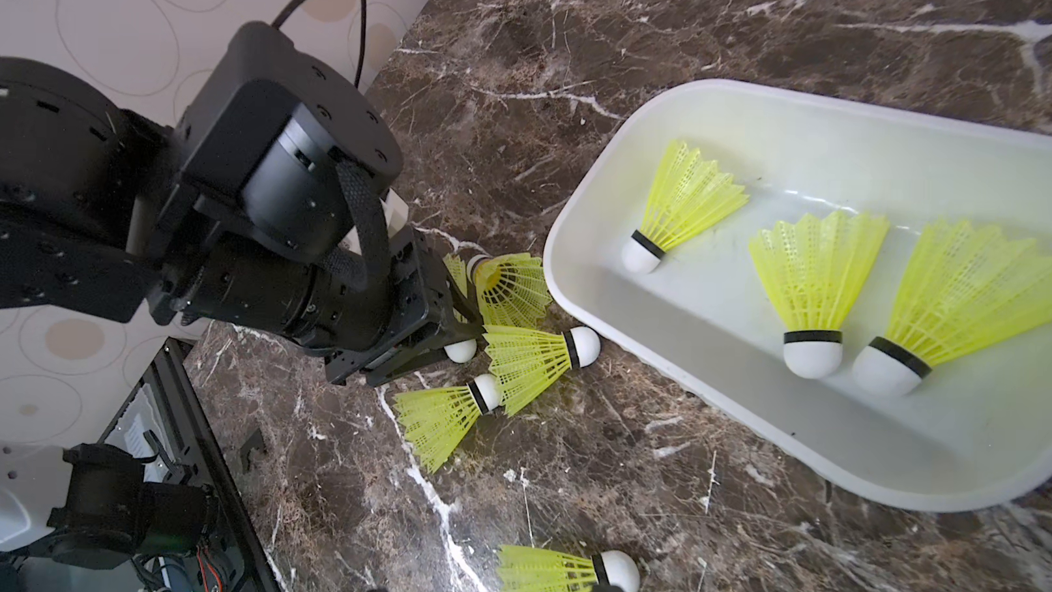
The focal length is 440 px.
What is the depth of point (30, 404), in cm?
58.5
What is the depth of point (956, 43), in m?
0.273
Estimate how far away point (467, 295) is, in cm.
37.0
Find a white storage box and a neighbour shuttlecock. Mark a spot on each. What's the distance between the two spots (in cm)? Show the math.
White storage box: pixel (957, 447), depth: about 21.3 cm
Neighbour shuttlecock: pixel (549, 580), depth: about 24.9 cm
Difference across the image: about 21.0 cm
Depth difference = 24.9 - 21.3 = 3.6 cm
Straight-line distance = sqrt(difference across the image^2 + depth difference^2) = sqrt(21.0^2 + 3.6^2) = 21.3 cm
